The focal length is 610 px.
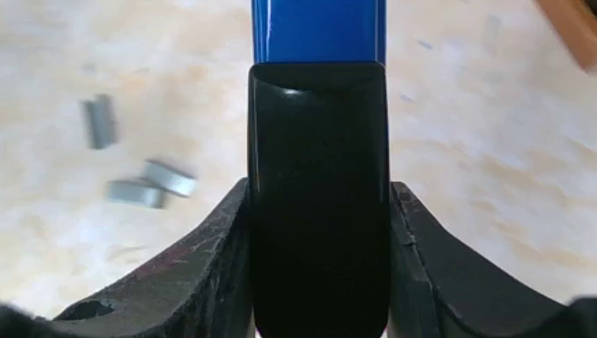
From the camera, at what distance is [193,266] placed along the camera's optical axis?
0.092 m

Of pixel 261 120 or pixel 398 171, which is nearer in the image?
pixel 261 120

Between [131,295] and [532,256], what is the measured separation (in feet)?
0.892

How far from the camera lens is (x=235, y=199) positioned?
0.417 ft

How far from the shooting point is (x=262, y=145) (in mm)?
112

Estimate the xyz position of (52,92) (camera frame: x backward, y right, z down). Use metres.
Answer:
(-0.431, -0.171, -0.054)

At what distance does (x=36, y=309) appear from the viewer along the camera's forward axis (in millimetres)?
404

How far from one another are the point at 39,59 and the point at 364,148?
0.391m

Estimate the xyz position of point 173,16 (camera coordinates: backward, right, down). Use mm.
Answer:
(-409, -84, -104)

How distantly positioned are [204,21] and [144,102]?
0.067 meters

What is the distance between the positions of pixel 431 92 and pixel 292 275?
24.8 centimetres

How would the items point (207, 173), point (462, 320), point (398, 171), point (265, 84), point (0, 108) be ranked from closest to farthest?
point (462, 320) → point (265, 84) → point (398, 171) → point (207, 173) → point (0, 108)

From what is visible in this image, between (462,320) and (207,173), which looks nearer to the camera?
(462,320)

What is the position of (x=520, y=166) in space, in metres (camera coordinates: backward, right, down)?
(-0.320, 0.121, -0.001)

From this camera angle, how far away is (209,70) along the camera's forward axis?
393 millimetres

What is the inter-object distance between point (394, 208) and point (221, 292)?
44 millimetres

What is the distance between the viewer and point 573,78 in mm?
317

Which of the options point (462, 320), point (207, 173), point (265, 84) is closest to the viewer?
point (462, 320)

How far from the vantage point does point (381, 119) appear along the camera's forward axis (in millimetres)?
110

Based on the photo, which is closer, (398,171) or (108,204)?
(398,171)

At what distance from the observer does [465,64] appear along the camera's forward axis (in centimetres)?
33.8

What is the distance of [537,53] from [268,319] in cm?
26.7

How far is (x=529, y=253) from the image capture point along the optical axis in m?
0.312
